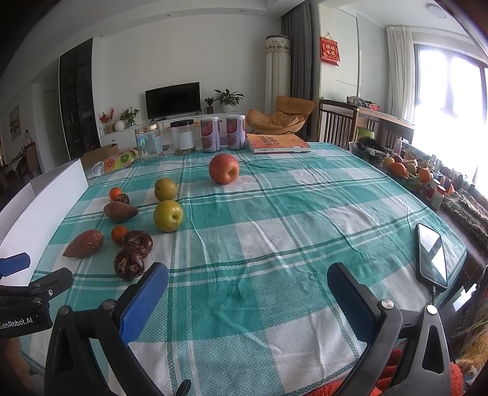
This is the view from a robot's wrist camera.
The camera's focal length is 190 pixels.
How wide is the red apple, so I know how far to open the claw (cm)? A rough figure will do. Just the number. Answer: 7
Which is at a greater distance from the camera, the orange book or the red apple? Answer: orange book
